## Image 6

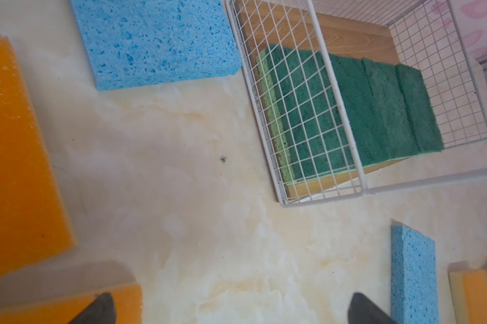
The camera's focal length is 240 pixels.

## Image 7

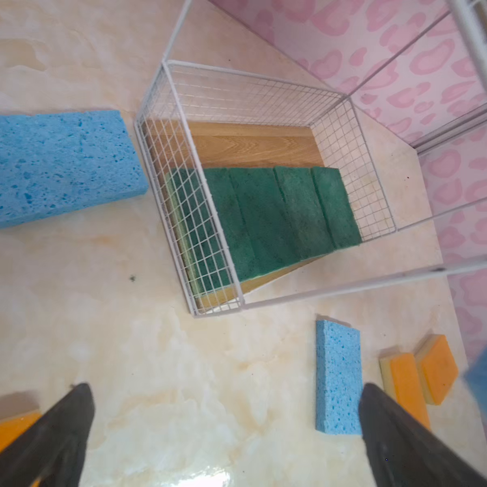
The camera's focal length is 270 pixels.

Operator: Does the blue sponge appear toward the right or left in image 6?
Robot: Left
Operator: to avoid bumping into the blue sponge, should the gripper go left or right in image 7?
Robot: Right
